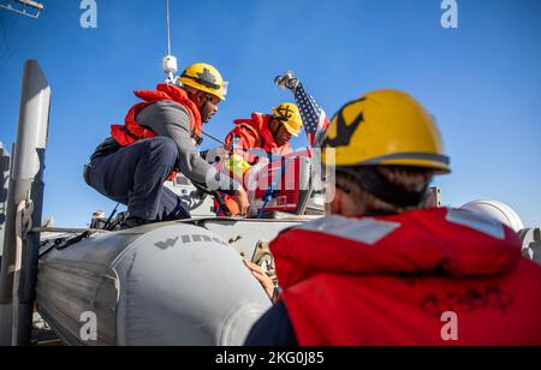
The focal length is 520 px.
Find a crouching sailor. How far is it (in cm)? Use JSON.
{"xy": [161, 149], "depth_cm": 237.2}
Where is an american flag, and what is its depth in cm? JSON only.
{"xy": [310, 114], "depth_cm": 348.4}
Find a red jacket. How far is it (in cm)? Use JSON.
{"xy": [150, 99], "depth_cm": 262.2}
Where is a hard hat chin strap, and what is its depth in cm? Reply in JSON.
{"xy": [385, 188], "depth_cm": 130.1}
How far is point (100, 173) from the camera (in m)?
2.579
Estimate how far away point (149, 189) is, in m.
2.385
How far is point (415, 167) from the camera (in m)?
1.322
